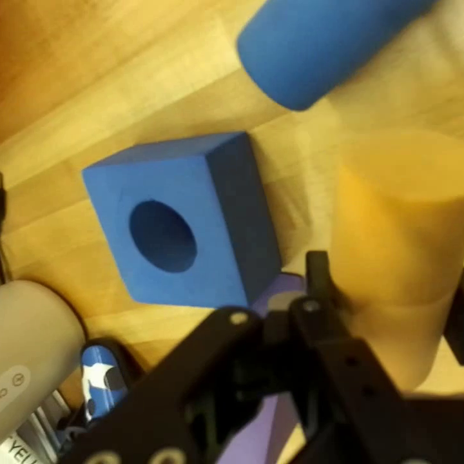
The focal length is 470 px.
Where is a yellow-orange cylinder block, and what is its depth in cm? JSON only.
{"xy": [407, 212], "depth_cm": 10.8}
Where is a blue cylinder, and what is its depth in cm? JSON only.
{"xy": [318, 52], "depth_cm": 15.8}
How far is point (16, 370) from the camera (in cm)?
30.7
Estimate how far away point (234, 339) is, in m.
0.108
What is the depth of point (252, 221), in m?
0.224
